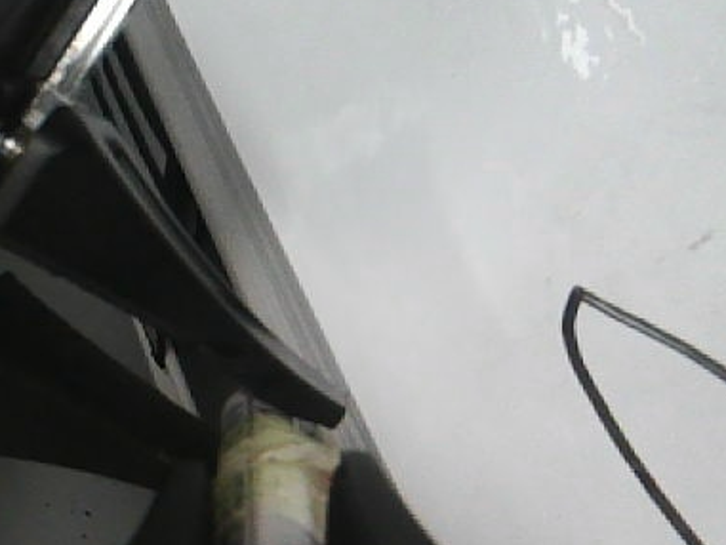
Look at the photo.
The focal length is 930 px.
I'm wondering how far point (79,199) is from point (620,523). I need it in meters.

It comes to 0.146 meters.

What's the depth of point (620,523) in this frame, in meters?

It's roughly 0.221 meters from the lens.

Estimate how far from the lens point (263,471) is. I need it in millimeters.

That's 122 millimeters.

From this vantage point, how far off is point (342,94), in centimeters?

It's 28.0 centimeters away.

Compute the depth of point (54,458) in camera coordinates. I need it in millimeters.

The camera is 164 millimeters from point (54,458).

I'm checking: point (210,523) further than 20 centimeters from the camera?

Nope

